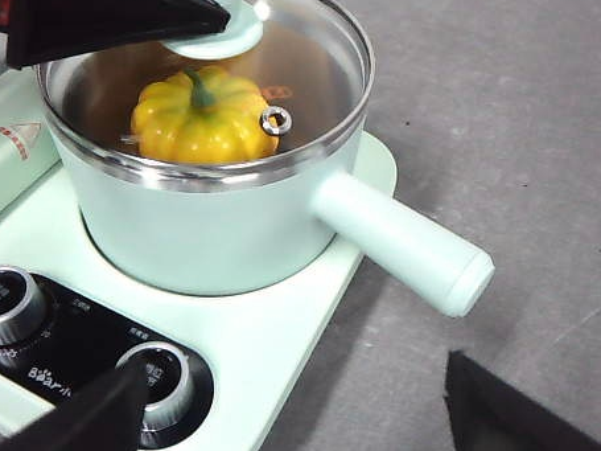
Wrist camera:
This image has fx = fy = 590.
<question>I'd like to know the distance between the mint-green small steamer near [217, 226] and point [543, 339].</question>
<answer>about 0.221 meters</answer>
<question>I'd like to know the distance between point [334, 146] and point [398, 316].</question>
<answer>about 0.148 meters</answer>
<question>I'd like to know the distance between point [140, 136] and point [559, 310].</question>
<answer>about 0.275 meters</answer>
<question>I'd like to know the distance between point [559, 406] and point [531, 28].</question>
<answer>about 0.393 meters</answer>
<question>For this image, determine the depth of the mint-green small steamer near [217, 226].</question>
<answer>about 0.263 meters</answer>
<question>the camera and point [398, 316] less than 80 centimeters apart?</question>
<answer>yes</answer>
